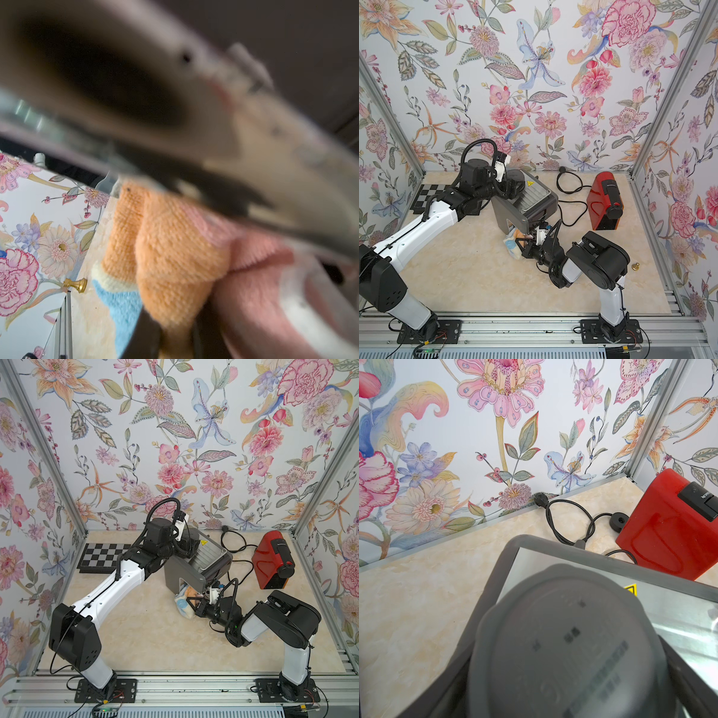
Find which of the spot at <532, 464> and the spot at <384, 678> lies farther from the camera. spot at <532, 464>
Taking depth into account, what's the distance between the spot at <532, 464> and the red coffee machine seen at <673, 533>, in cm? 35
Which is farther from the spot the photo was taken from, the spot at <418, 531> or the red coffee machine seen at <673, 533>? spot at <418, 531>
